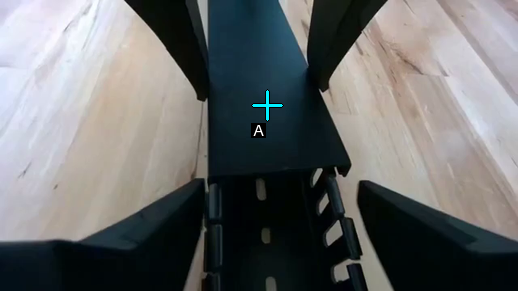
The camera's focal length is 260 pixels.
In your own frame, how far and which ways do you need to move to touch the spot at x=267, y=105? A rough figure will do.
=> Relative to the jaws and in their own frame, the spot at x=267, y=105 is 1 cm left, 3 cm up and 1 cm forward.
